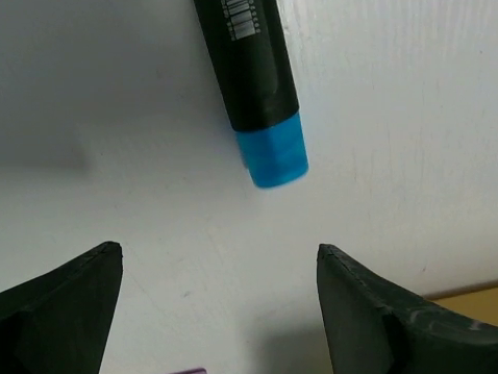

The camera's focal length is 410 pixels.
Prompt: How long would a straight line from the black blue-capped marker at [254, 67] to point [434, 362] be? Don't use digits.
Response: eleven centimetres

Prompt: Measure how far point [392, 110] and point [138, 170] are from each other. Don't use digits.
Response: twelve centimetres

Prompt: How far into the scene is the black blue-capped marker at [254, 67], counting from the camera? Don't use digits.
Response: fourteen centimetres

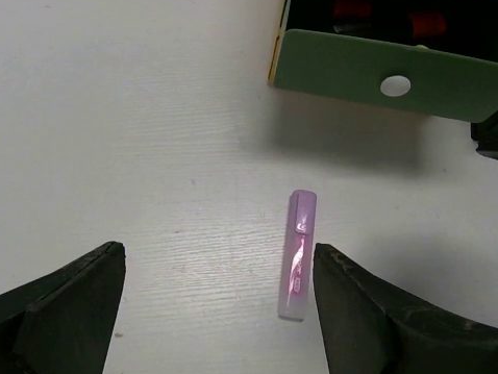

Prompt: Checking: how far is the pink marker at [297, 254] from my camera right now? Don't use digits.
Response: thirty-six centimetres

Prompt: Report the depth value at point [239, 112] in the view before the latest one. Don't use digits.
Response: sixteen centimetres

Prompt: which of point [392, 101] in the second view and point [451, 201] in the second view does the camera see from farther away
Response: point [451, 201] in the second view

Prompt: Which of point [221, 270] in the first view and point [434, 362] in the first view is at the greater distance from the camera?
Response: point [221, 270] in the first view

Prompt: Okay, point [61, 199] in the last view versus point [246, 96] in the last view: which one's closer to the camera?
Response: point [61, 199] in the last view

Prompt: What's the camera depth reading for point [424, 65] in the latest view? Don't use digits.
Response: thirty centimetres

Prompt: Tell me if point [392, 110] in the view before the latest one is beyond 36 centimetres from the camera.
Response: no

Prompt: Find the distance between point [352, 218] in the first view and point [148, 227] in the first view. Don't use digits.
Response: eleven centimetres

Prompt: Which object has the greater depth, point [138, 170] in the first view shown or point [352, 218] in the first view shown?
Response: point [352, 218] in the first view shown

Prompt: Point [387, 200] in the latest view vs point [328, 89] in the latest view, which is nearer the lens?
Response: point [328, 89] in the latest view

